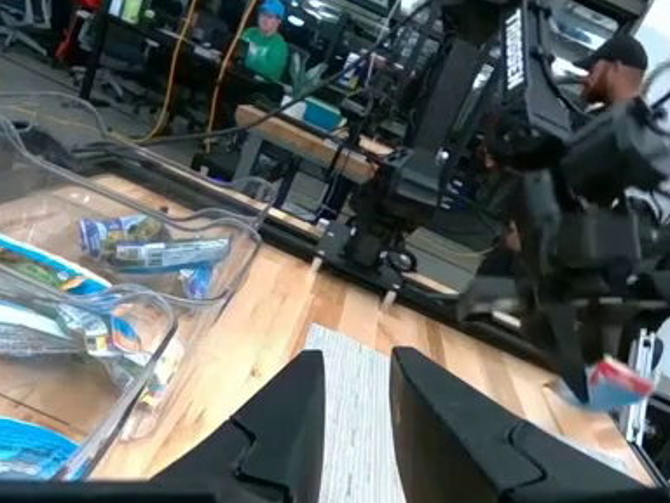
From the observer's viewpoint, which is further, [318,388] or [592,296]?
[592,296]

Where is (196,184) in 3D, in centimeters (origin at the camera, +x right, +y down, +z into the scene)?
(-19.5, -9.4, 79.0)

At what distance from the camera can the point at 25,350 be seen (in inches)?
13.57

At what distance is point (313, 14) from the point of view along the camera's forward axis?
11.302 ft

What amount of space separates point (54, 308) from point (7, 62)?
4535 millimetres

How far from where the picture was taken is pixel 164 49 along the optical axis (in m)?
3.630

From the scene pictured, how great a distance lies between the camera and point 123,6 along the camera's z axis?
3.613 meters

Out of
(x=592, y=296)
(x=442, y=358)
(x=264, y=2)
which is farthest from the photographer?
(x=264, y=2)

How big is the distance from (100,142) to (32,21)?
4.321 metres

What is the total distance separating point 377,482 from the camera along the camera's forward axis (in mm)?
393

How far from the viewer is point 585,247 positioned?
440 mm

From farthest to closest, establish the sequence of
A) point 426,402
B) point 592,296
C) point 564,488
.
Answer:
point 592,296, point 426,402, point 564,488

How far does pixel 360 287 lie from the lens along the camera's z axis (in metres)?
0.756

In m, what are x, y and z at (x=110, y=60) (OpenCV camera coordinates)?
(-1.501, -1.276, 3.764)

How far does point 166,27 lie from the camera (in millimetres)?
3596

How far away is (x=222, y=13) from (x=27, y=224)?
11.022ft

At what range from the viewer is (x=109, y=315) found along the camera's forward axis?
0.356 m

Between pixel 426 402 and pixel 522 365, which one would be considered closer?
pixel 426 402

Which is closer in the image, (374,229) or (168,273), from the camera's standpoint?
(168,273)

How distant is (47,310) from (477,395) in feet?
1.108

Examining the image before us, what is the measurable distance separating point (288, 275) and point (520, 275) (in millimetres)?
300

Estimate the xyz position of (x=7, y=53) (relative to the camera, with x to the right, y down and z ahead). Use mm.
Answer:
(-2490, -1507, 4235)
